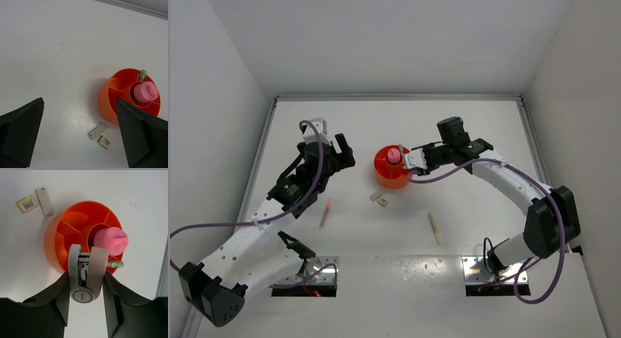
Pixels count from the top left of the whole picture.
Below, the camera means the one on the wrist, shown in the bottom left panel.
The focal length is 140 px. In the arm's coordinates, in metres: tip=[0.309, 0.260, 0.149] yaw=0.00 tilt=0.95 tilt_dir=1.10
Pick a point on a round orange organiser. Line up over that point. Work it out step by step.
Round orange organiser: at (54, 248)
Spot straight below the gripper: (61, 268)
Offset right in the image ≈ -0.009 m
Offset up in the image ≈ 0.029 m
Image right, in the arm's axes = (cos(yaw), sin(yaw)) = (cos(0.00), sin(0.00)) = (1.000, 0.000)
Image up, in the arm's axes = (-sin(yaw), cos(yaw)) = (0.000, 1.000)
Move = offset right × image right + offset up × image up = -0.009 × (1.000, 0.000) + 0.029 × (0.000, 1.000) = (-0.009, 0.029) m
Target = tip + move = (0.309, 0.260) + (-0.009, 0.029) = (0.300, 0.289) m
Distance to move = √((-0.009)² + 0.029²) = 0.030 m
Lined up already (within 0.02 m)? 0.030 ≥ 0.02, so no
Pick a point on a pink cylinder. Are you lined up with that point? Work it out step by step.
Pink cylinder: at (110, 241)
Spot straight below the gripper: (61, 268)
Offset right in the image ≈ 0.050 m
Offset up in the image ≈ 0.039 m
Image right, in the arm's axes = (cos(yaw), sin(yaw)) = (cos(0.00), sin(0.00)) = (1.000, 0.000)
Image up, in the arm's axes = (-sin(yaw), cos(yaw)) = (0.000, 1.000)
Move = offset right × image right + offset up × image up = 0.050 × (1.000, 0.000) + 0.039 × (0.000, 1.000) = (0.050, 0.039) m
Target = tip + move = (0.309, 0.260) + (0.050, 0.039) = (0.359, 0.299) m
Distance to move = √(0.050² + 0.039²) = 0.063 m
Lined up (within 0.02 m)? 0.063 ≥ 0.02, so no
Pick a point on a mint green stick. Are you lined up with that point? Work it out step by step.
Mint green stick: at (115, 264)
Spot straight below the gripper: (61, 268)
Offset right in the image ≈ 0.109 m
Offset up in the image ≈ -0.001 m
Image right, in the arm's axes = (cos(yaw), sin(yaw)) = (cos(0.00), sin(0.00)) = (1.000, 0.000)
Image up, in the arm's axes = (-sin(yaw), cos(yaw)) = (0.000, 1.000)
Move = offset right × image right + offset up × image up = 0.109 × (1.000, 0.000) + (-0.001) × (0.000, 1.000) = (0.109, -0.001) m
Target = tip + move = (0.309, 0.260) + (0.109, -0.001) = (0.418, 0.259) m
Distance to move = √(0.109² + (-0.001)²) = 0.109 m
Lined up (within 0.02 m)? 0.109 ≥ 0.02, so no
